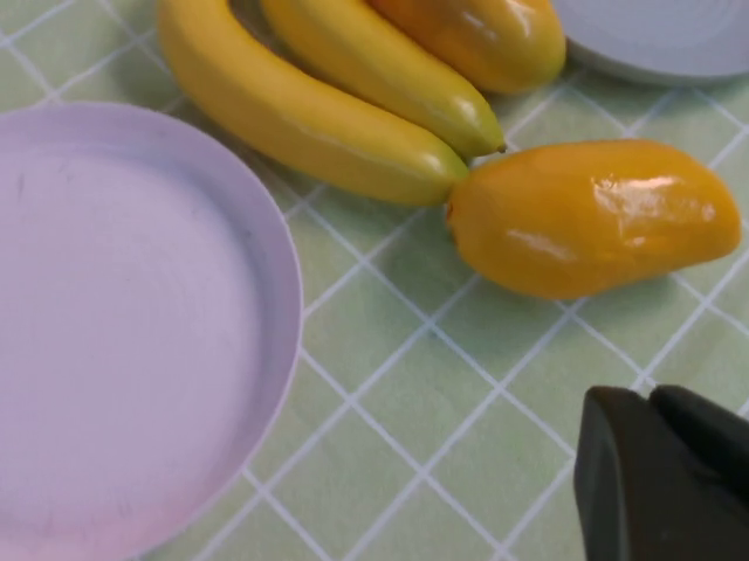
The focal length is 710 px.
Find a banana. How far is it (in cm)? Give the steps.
Position in the image: (313, 127)
Endpoints: (268, 156), (317, 81)
Size in the image = √((317 - 268)² + (156 - 81)²) = 90 px
True size ≈ 4.0 cm
Depth = focal length × true size / size in the image = 710 × 4.0 / 90 = 31.6 cm
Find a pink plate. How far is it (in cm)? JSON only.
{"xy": [152, 285], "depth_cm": 30.5}
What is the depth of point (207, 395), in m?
0.287
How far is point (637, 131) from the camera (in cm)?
36.0
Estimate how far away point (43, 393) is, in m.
0.285
